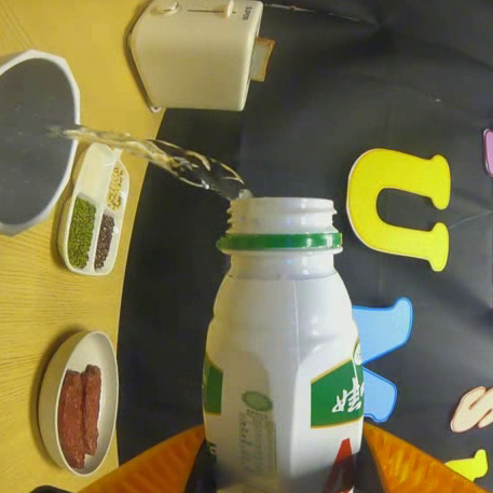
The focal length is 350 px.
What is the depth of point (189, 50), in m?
0.356
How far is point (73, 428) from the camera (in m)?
0.331
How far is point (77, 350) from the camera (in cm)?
36.4
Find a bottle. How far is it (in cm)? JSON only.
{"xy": [284, 364], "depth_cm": 9.3}
